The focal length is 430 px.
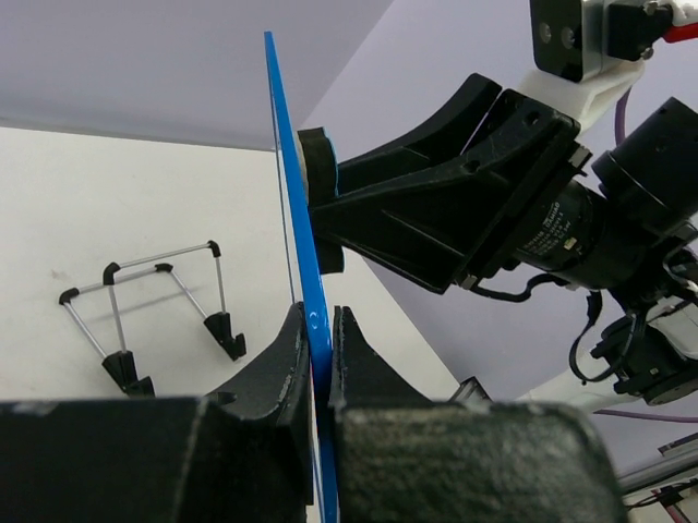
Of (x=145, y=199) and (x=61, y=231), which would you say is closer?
(x=61, y=231)

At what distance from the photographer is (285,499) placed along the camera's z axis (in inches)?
2.65

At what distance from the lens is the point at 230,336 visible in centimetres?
59.4

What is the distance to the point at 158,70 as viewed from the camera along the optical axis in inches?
28.03

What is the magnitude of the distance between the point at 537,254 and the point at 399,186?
99 mm

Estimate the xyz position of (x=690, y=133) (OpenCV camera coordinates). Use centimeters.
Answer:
(17.3, -6.7, 21.3)

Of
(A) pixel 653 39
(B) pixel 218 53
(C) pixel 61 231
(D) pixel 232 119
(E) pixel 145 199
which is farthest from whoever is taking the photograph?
(D) pixel 232 119

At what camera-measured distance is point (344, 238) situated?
0.212m

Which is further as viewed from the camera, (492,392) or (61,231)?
(492,392)

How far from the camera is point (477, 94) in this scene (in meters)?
0.227

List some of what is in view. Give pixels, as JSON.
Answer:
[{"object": "thin black wire stand", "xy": [120, 367]}]

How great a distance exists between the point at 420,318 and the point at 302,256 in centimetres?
90.5

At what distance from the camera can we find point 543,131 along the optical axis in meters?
0.184

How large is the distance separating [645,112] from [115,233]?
34.17 inches

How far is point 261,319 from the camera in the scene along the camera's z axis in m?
0.674

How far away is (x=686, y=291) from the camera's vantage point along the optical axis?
0.916ft

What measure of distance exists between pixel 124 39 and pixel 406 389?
747 millimetres

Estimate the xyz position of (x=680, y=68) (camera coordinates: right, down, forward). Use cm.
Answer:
(54.0, -32.1, 68.7)
